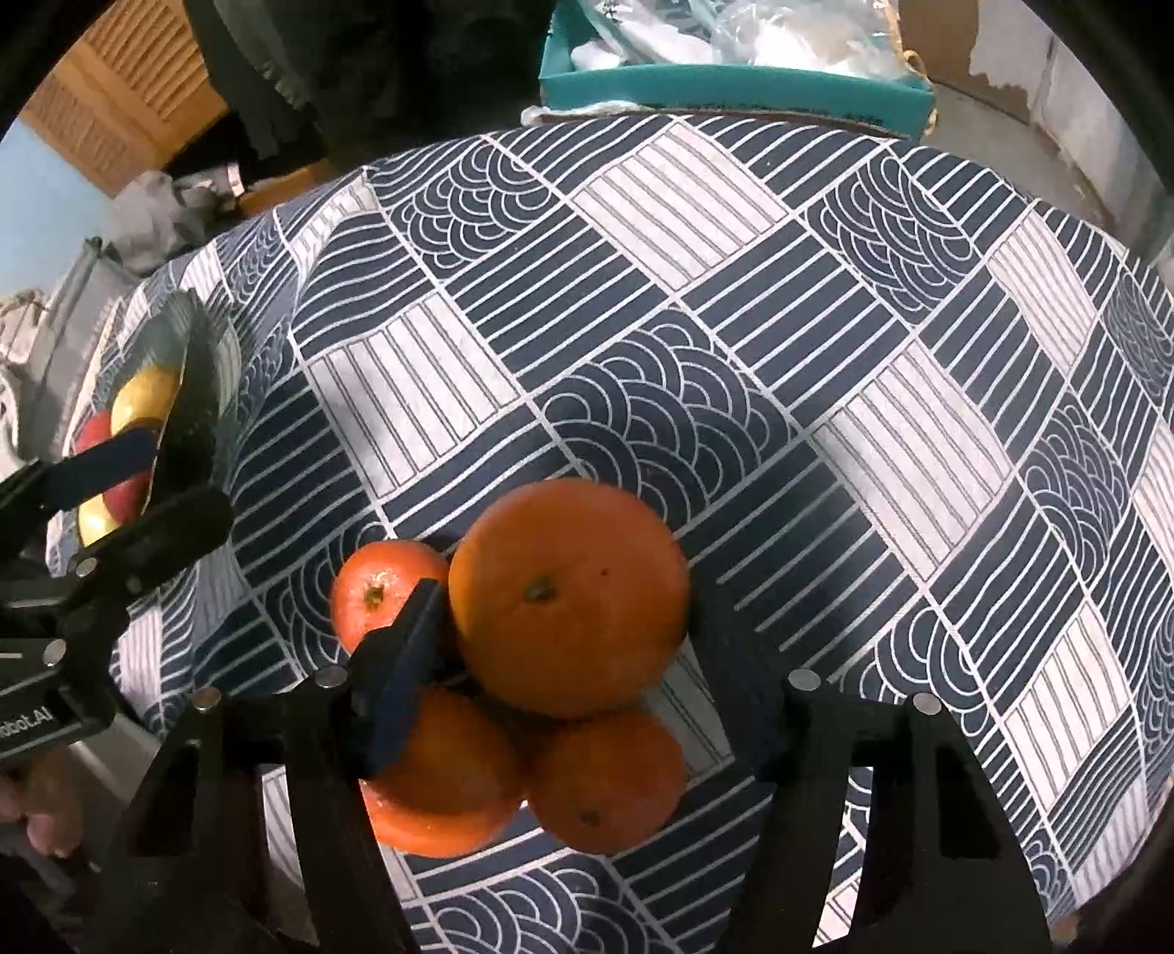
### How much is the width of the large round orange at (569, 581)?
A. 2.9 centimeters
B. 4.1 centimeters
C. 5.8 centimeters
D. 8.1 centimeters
C. 5.8 centimeters

